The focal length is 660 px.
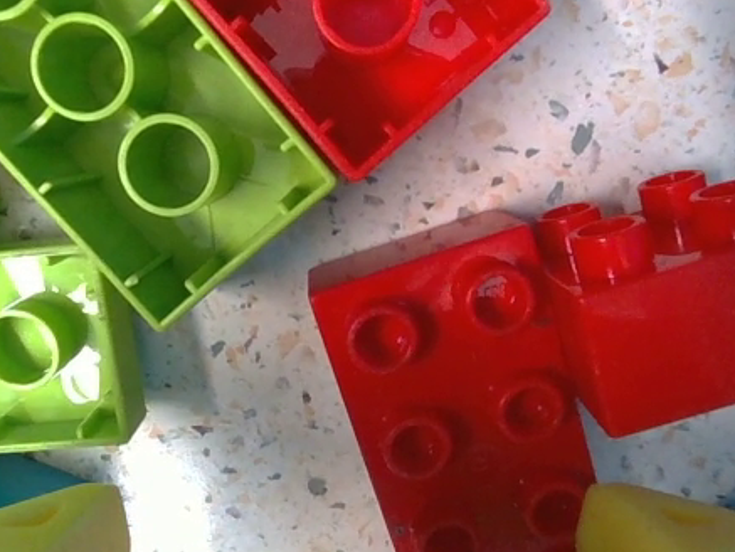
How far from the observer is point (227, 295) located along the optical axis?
0.11m

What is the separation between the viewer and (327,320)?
9.1cm

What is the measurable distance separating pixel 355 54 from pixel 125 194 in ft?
0.14

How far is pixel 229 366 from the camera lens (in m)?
0.11

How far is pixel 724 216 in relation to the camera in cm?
7.9

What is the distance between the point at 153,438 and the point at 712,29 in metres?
0.11

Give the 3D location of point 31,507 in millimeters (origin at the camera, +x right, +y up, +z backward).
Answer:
(-42, -29, -80)

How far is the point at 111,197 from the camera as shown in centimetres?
9.7

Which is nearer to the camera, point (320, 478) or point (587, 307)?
point (587, 307)

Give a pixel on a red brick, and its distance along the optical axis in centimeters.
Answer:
(451, 450), 9.4 centimeters

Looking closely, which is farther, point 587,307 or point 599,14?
point 599,14

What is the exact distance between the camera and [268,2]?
9.6 cm

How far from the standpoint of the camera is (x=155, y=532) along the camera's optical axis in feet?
0.39

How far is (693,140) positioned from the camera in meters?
0.10

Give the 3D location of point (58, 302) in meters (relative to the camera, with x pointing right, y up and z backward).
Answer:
(-0.049, -0.004, -0.102)

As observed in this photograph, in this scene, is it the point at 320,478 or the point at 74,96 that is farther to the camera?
the point at 320,478

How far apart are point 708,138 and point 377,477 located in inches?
2.90
